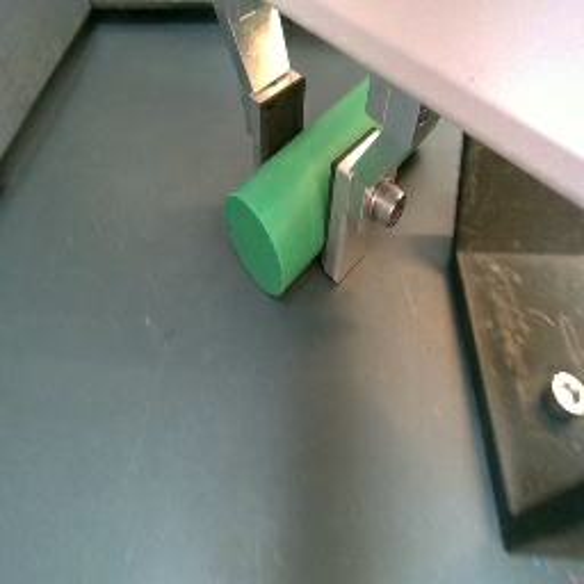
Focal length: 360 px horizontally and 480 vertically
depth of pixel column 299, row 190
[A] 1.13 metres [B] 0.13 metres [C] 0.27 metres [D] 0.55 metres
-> [B] 0.13 metres
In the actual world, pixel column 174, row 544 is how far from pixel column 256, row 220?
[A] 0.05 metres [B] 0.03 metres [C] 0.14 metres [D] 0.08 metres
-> [D] 0.08 metres
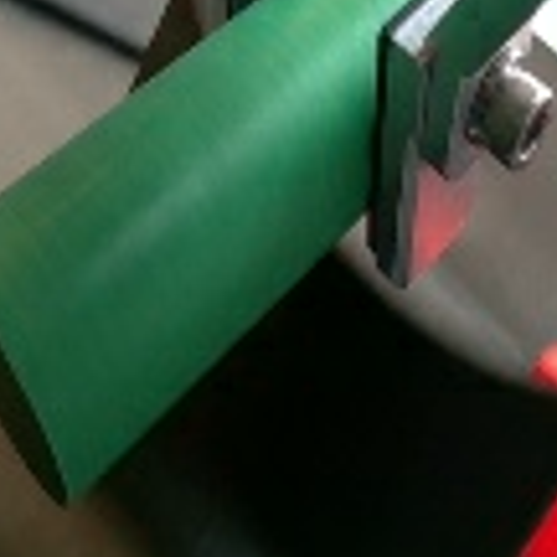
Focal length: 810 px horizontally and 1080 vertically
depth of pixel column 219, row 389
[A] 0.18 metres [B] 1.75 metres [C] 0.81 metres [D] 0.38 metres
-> [A] 0.18 metres
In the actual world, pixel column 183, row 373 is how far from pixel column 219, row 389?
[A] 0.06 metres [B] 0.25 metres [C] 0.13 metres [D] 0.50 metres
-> [A] 0.06 metres
